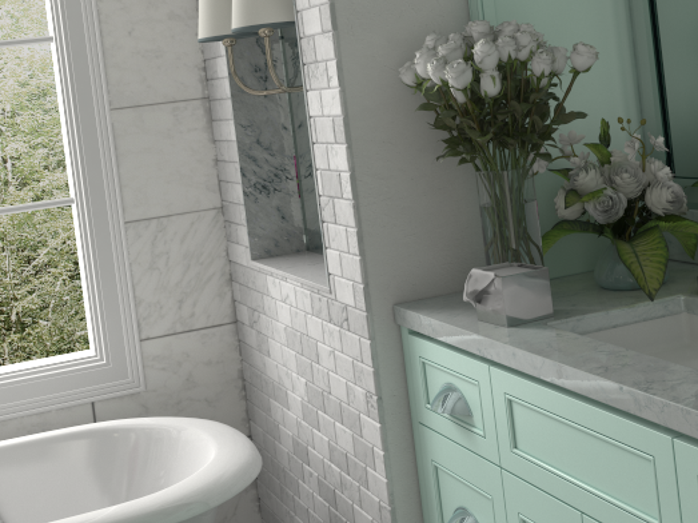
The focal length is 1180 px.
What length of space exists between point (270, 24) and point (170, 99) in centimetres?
92

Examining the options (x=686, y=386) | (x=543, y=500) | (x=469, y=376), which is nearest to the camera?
(x=686, y=386)

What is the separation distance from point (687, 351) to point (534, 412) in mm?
450

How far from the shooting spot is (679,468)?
1.88 metres

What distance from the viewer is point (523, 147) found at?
2623 mm

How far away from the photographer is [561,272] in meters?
2.94

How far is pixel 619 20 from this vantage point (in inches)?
116

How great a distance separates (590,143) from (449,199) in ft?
1.29

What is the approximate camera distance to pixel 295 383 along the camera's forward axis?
3.46 m

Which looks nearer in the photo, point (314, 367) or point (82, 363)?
point (314, 367)

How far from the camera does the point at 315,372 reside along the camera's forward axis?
10.7 ft

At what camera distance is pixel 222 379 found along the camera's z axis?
3982mm

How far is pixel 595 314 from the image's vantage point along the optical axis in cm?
252

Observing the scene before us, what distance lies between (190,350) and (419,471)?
1259 mm

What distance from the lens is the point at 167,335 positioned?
3897mm

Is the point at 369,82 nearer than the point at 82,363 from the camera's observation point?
Yes

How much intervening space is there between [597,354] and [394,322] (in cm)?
75

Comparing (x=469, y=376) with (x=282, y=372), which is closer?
(x=469, y=376)

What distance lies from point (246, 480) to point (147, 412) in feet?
3.11

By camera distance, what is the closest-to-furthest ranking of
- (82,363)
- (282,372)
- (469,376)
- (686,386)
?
(686,386), (469,376), (282,372), (82,363)

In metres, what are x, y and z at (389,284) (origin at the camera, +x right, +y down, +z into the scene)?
(0.09, 0.05, 2.84)

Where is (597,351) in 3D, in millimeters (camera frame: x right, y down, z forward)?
(453, 162, 2204)

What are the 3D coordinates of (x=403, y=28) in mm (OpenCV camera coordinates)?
(131, -555, 2788)
